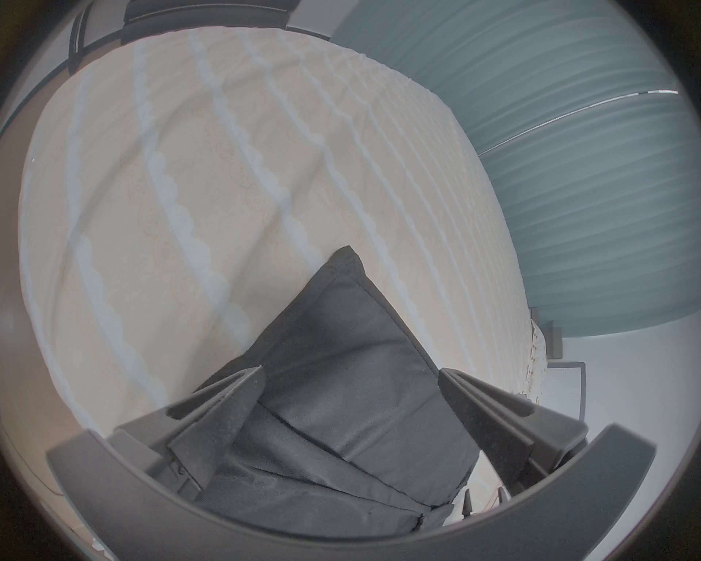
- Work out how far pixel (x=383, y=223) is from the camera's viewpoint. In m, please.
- 0.220 m.
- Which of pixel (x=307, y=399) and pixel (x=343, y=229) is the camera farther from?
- Pixel (x=343, y=229) is farther.
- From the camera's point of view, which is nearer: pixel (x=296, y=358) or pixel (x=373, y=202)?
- Going with pixel (x=296, y=358).
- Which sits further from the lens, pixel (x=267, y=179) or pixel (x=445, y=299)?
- I'd go with pixel (x=445, y=299).
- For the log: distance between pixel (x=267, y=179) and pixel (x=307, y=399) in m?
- About 0.185 m.
